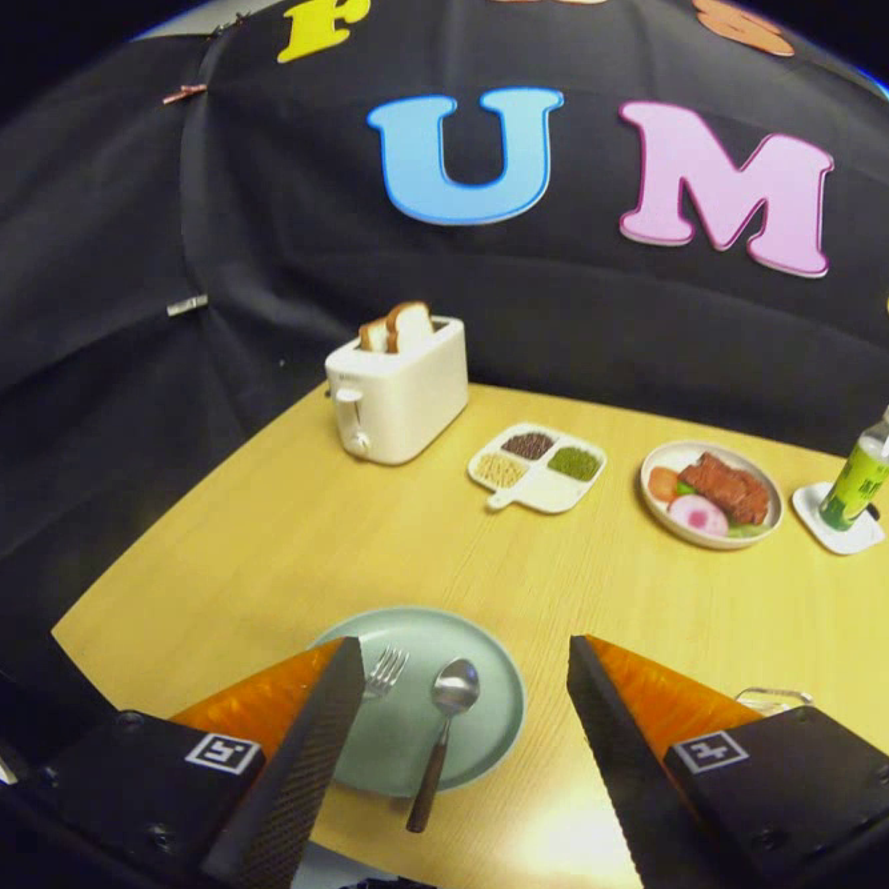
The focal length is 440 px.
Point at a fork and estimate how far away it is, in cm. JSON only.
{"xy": [384, 672], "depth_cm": 34.5}
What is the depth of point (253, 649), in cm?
36.1
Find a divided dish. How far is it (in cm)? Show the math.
Pixel: (539, 467)
Opposite edges: (470, 465), (600, 471)
Size in the image = √((600 − 470)² + (471 − 465)²) = 130 px
Actual size ≈ 17.8 cm
Distance from the camera = focal length × actual size ÷ size in the image = 440 × 17.8 ÷ 130 = 60.2 cm
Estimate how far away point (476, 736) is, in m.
0.29
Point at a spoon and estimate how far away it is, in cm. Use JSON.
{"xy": [447, 725], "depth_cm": 29.9}
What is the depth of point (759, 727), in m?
0.07
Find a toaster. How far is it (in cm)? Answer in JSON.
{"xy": [399, 385], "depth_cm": 53.1}
